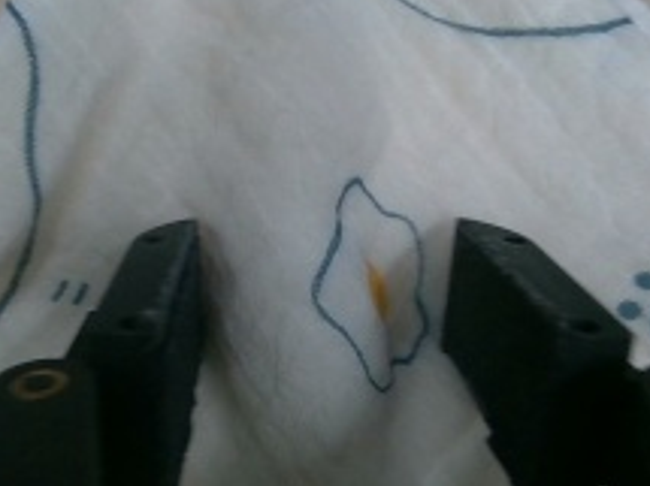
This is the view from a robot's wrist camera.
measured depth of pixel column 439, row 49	12 cm
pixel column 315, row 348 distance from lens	9 cm
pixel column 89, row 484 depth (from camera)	5 cm
